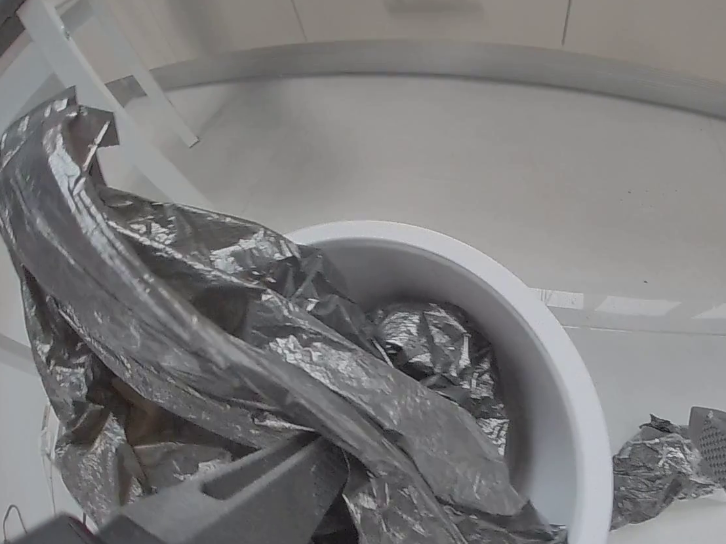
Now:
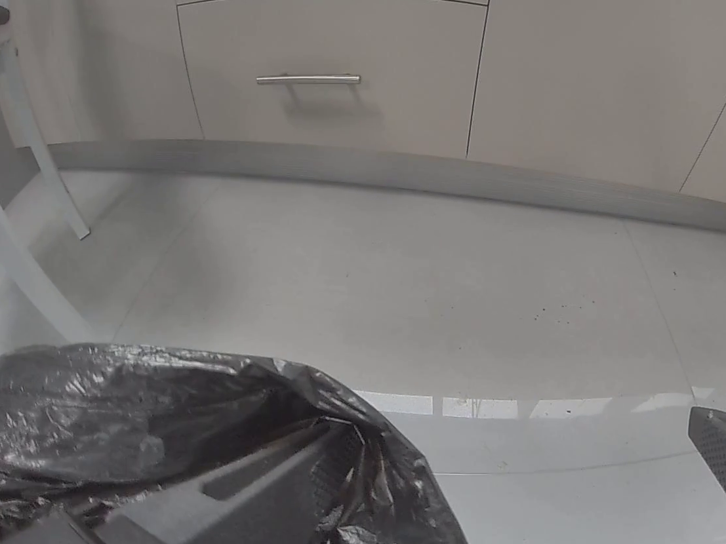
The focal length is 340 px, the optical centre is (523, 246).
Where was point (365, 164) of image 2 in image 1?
[463, 56]
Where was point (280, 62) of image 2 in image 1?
out of view
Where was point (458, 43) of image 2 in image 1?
out of view
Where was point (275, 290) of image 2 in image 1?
[389, 170]
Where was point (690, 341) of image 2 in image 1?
out of view
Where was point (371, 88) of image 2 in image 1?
out of view
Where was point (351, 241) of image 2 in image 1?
[454, 126]
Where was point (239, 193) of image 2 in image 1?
[342, 88]
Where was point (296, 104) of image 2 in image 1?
[399, 2]
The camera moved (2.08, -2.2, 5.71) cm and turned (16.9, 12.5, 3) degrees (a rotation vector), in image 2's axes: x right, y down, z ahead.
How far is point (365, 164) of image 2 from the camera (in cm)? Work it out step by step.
Match in image 1: (463, 56)
Lens distortion: too large to triangulate
Depth ≈ 55.0 cm
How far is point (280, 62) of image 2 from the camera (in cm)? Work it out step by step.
Match in image 1: out of view, so can't triangulate
Depth ≈ 36.6 cm
